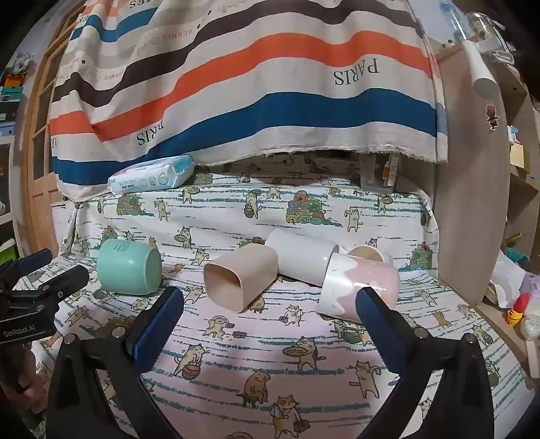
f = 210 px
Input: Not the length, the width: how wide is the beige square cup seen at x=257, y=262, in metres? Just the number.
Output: 0.075
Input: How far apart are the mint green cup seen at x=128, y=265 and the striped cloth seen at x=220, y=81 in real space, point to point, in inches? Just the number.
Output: 15.4
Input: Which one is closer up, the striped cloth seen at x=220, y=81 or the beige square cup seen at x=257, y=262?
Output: beige square cup
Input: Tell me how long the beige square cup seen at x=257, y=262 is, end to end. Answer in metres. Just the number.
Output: 0.122
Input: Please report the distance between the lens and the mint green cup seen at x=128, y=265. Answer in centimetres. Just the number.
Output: 24.7
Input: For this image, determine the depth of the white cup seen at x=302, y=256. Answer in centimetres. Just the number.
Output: 32.1
